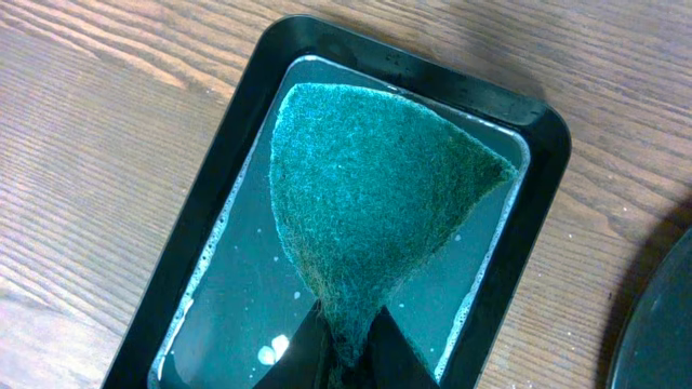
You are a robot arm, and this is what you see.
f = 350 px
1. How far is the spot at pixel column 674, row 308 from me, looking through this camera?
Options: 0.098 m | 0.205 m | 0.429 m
0.205 m
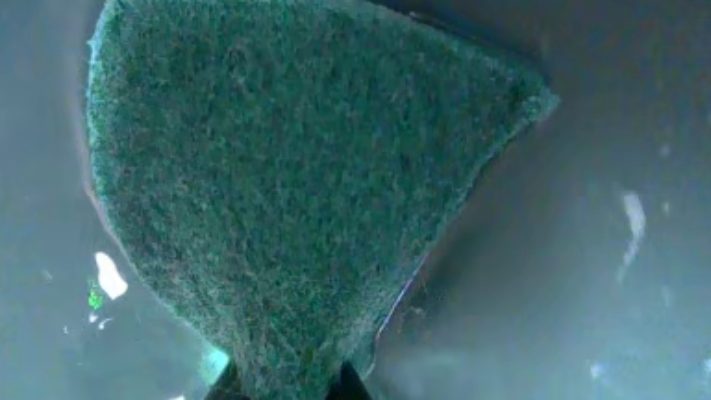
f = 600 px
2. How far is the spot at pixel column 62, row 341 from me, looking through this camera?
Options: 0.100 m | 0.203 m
0.100 m
